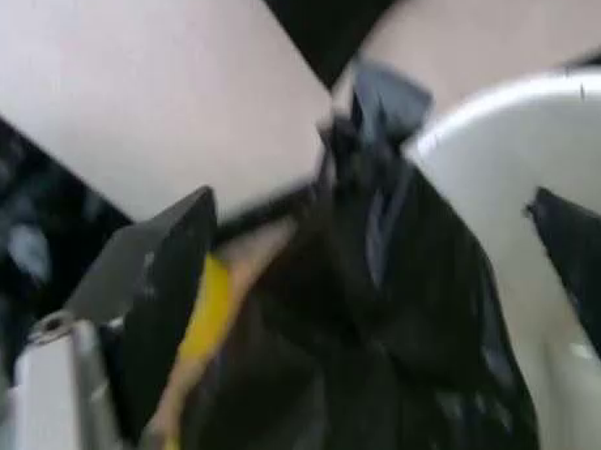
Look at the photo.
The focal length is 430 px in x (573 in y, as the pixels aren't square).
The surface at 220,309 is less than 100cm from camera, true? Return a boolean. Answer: True
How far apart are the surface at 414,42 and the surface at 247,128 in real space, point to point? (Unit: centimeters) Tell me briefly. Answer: Approximately 25.5cm.
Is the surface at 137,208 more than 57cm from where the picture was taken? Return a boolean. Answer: True
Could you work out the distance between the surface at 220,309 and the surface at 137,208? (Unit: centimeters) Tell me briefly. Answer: Just about 27.0cm.
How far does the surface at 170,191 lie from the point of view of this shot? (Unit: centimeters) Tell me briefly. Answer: About 75.0cm from the camera.
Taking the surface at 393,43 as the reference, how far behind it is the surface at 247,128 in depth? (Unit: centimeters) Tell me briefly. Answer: Around 13.3cm, I think.
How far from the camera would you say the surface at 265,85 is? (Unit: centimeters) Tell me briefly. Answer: About 55.6cm from the camera.
